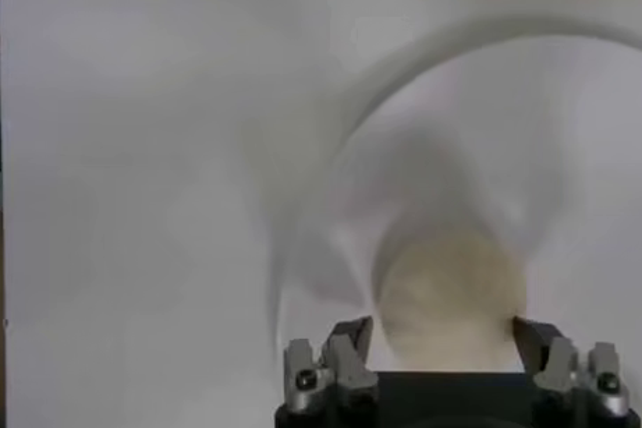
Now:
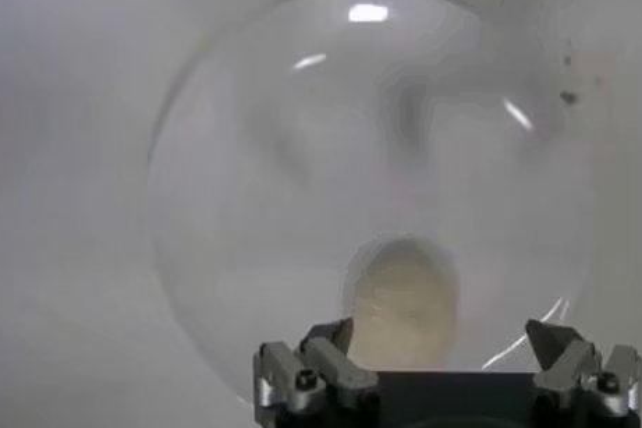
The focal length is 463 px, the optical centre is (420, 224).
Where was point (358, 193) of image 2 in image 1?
[534, 273]
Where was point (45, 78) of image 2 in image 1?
[138, 126]
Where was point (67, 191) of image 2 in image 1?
[163, 277]
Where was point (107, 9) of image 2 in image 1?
[220, 33]
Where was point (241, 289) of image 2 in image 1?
hidden
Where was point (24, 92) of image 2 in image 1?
[111, 145]
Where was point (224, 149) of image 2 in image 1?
[372, 221]
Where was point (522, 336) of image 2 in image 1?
out of view
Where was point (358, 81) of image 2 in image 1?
[538, 128]
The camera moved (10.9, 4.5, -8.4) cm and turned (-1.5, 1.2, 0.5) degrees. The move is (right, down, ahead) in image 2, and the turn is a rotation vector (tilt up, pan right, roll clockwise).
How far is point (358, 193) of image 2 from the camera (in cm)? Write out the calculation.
Same point in image 1: (534, 273)
Lens distortion: small
Without the rotation = (534, 273) rotated by (1.5, -1.2, -0.5) degrees = (524, 260)
Parallax in x = 524 - 358 = 166 px
Pixels from centre = 524 - 420 = 104 px
Depth = (focal length * move right - pixels from centre * move ahead) / parallax = (463 * 10.9 - 104 * (-8.4)) / 166 = (5046.7 - (-873.6)) / 166 = 5920.3 / 166 = 35.7 cm
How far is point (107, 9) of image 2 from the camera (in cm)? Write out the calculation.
Same point in image 1: (220, 33)
Lens distortion: small
Without the rotation = (220, 33) rotated by (1.5, -1.2, -0.5) degrees = (204, 19)
Parallax in x = 204 - 107 = 97 px
Pixels from centre = 204 - 420 = -216 px
Depth = (focal length * move right - pixels from centre * move ahead) / parallax = (463 * 10.9 - (-216) * (-8.4)) / 97 = (5046.7 - 1814.4) / 97 = 3232.3 / 97 = 33.3 cm
